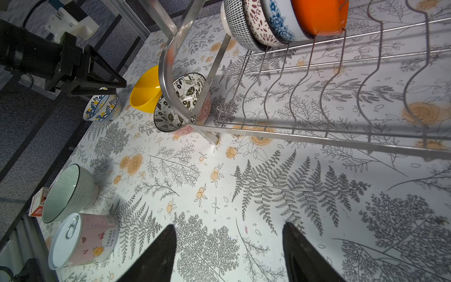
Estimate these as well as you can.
Question: Side of the yellow bowl near x=146, y=92 with respect to the end effector: left or right? Reply in plain English.
Answer: I'm going with left.

Question: Side of the green bowl near x=74, y=191 with respect to the end effector: left or right? Reply in plain English.
Answer: I'm going with left.

Question: Side of the orange bowl near x=320, y=16 with respect to the end effector: left or right? Reply in plain English.
Answer: I'm going with right.

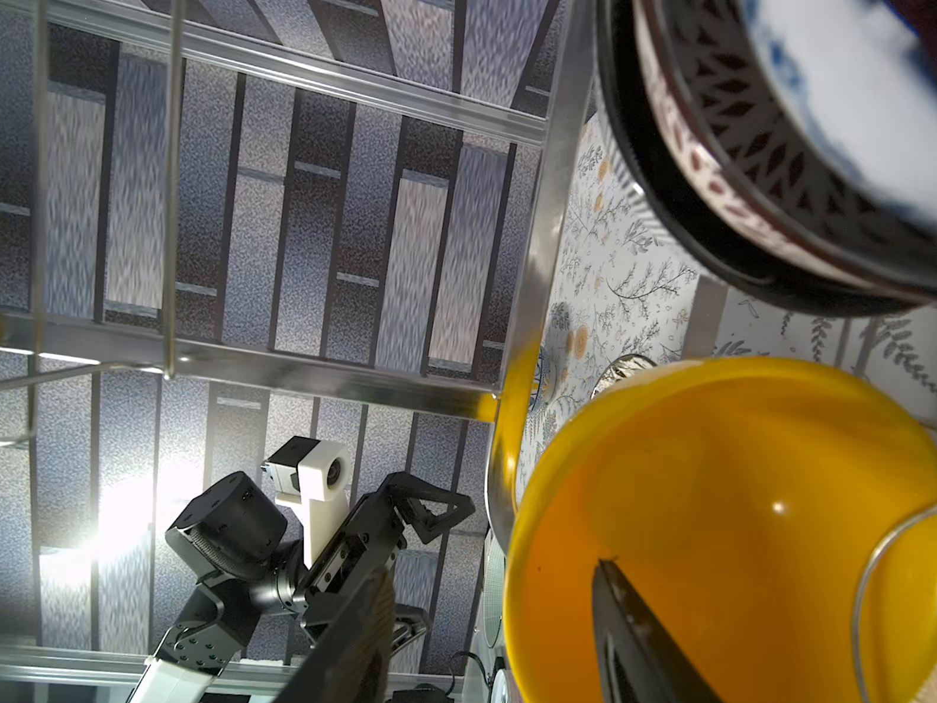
Question: Side of the dish rack near x=98, y=344 with respect to the end effector: left or right? Reply in plain English.
Answer: I'm going with left.

